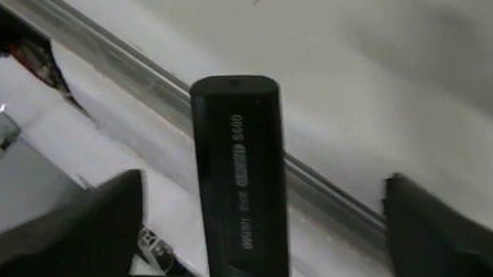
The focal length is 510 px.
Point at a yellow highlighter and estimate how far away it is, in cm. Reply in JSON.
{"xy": [235, 108], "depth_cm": 13.6}
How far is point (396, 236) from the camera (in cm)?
13.3
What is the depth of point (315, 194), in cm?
31.9
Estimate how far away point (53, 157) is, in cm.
94.7
